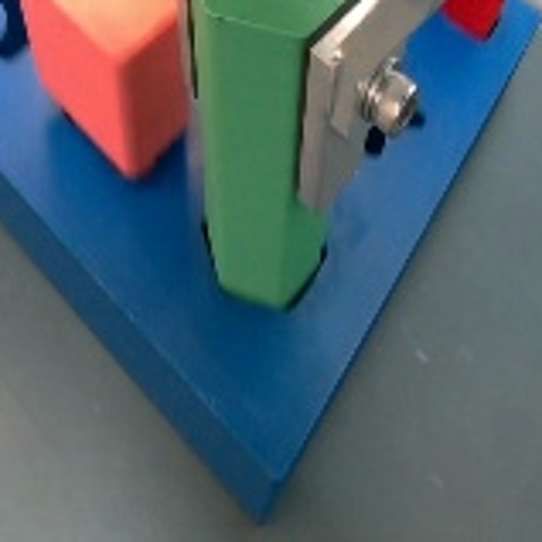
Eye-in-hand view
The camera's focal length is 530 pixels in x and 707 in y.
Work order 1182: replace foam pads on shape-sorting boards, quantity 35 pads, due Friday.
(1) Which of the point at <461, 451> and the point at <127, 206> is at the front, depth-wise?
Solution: The point at <127, 206> is nearer.
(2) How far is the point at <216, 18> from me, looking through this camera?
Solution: About 4.3 inches from the camera.
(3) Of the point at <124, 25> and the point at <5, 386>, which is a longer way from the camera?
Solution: The point at <5, 386> is further.
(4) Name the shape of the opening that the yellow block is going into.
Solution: The block there is green, not yellow; its opening looks hexagonal
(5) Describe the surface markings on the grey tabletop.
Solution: Mostly plain, with a few faint pale marks
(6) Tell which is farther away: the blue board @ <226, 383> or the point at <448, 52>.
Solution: The point at <448, 52>.
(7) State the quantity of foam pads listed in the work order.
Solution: The work order lists 35 pads.
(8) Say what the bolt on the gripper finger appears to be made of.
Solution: The bolt appears to be made of shiny metal.
